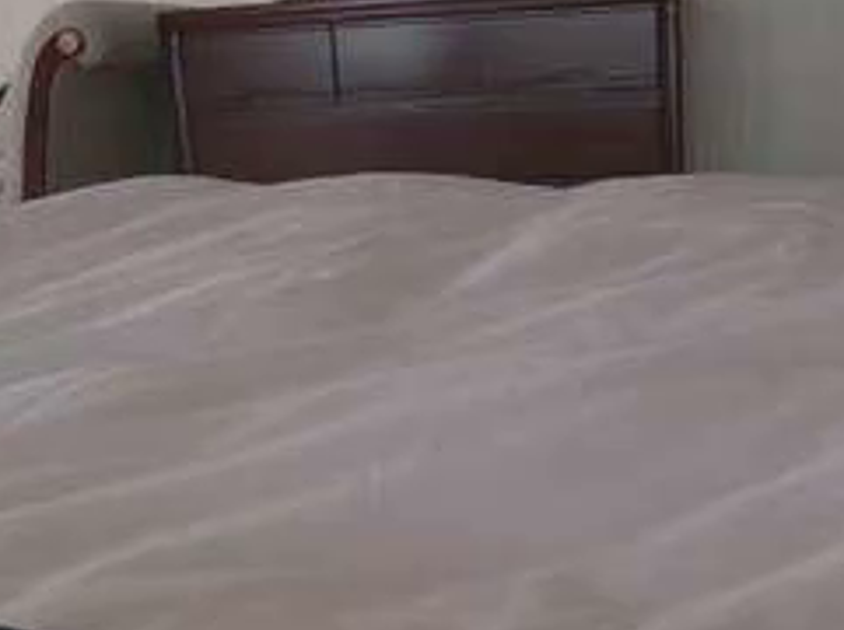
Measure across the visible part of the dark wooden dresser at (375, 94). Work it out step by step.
Actual size ≈ 114.1 cm
Edge pixels: (175, 108), (682, 74)
Size in the image = sqrt((682 - 175)^2 + (108 - 74)^2) = 508 px
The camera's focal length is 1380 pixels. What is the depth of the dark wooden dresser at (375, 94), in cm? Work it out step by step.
Distance = focal length * actual size / size in the image = 1380 * 114.1 / 508 = 310.0 cm
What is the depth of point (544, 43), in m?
2.92
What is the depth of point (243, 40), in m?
3.03
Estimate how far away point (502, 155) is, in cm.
301.0
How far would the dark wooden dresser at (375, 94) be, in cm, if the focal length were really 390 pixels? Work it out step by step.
Distance = focal length * actual size / size in the image = 390 * 114.1 / 508 = 87.6 cm
